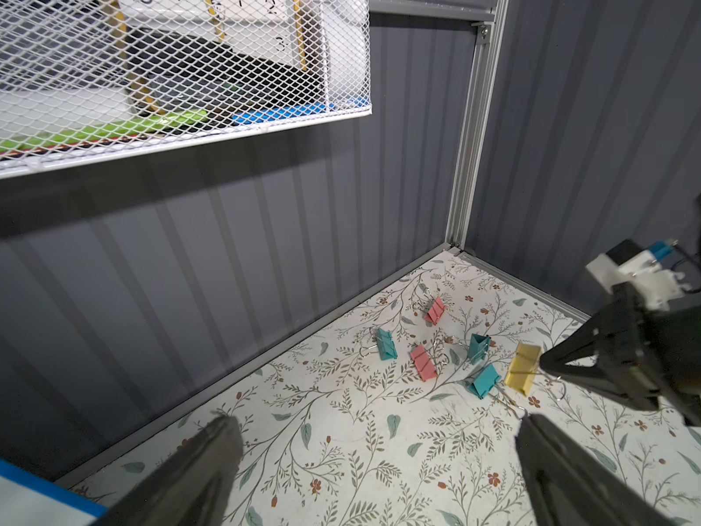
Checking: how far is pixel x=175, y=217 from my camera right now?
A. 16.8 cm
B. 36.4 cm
B
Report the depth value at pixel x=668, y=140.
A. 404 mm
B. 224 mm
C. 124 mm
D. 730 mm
A
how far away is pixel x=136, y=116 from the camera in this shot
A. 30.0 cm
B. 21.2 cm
B
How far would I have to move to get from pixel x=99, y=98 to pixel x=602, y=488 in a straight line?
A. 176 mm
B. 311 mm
B
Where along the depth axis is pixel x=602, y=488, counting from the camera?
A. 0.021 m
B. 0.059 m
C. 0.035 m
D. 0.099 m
B
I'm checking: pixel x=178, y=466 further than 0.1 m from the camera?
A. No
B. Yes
A
